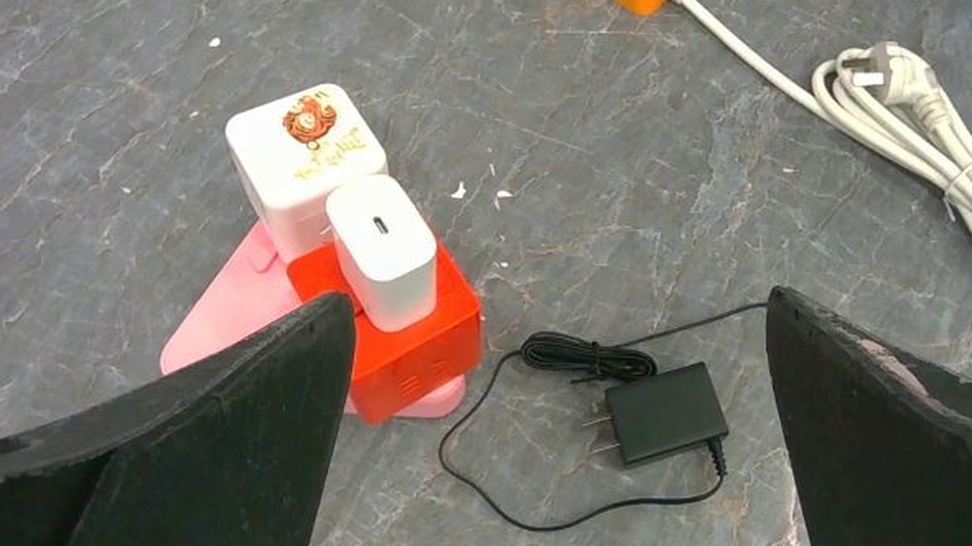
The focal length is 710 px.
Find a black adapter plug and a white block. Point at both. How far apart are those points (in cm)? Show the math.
Black adapter plug: pixel (664, 406), depth ≈ 32.0 cm
White block: pixel (387, 248), depth ≈ 24.4 cm
Offset in the image plane ≈ 12.9 cm
Depth offset = 32.0 - 24.4 = 7.6 cm
Total distance = sqrt(offset in the image plane^2 + depth offset^2) = sqrt(12.9^2 + 7.6^2) = 15.0 cm
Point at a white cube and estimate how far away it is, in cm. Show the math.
Position in the image: (305, 145)
Edges: (249, 195), (372, 133)
Size in the image = sqrt((372 - 249)^2 + (195 - 133)^2) = 138 px
Actual size ≈ 5.9 cm
Distance = focal length * actual size / size in the image = 710 * 5.9 / 138 = 30.4 cm
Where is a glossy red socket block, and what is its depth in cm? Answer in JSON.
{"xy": [417, 357], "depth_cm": 27.9}
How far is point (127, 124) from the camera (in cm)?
43.4
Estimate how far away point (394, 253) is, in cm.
24.3
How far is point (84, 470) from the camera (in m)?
0.066
